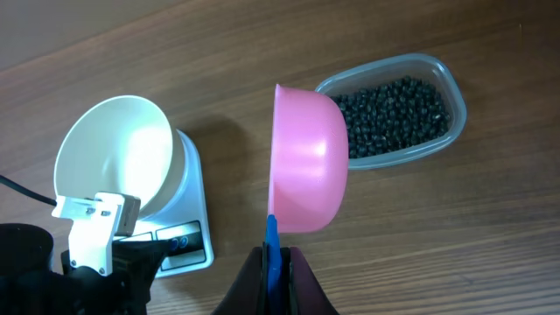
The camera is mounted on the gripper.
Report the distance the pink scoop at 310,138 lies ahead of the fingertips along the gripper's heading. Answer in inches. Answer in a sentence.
To be level with the pink scoop at 310,138, the gripper must still advance 1.2 inches.
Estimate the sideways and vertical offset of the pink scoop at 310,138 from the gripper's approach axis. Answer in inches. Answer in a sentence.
To center the pink scoop at 310,138 on the tool axis, the gripper moves 0.5 inches right and 1.3 inches up.
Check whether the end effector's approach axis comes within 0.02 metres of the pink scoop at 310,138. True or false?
False.
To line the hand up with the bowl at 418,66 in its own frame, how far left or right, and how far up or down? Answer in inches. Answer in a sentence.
The sideways and vertical offset from the gripper's axis to the bowl at 418,66 is 6.5 inches right and 1.2 inches up.
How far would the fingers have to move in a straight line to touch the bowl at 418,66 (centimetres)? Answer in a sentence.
The Euclidean distance from the gripper fingertips to the bowl at 418,66 is 32.1 centimetres.
